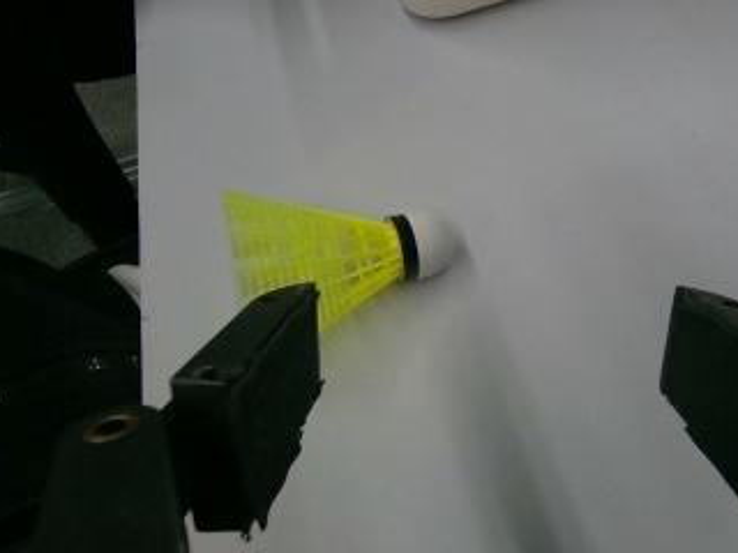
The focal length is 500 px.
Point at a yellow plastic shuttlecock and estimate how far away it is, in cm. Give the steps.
Location: (351, 254)
Edges: (327, 326), (340, 214)
Size in pixels = √((340 − 327)² + (326 − 214)²) = 113 px
True size ≈ 4.2 cm
Distance from the camera = focal length × true size ÷ size in pixels = 500 × 4.2 ÷ 113 = 18.6 cm
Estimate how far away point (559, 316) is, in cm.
19.0
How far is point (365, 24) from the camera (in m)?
0.296
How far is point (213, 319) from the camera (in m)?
0.213
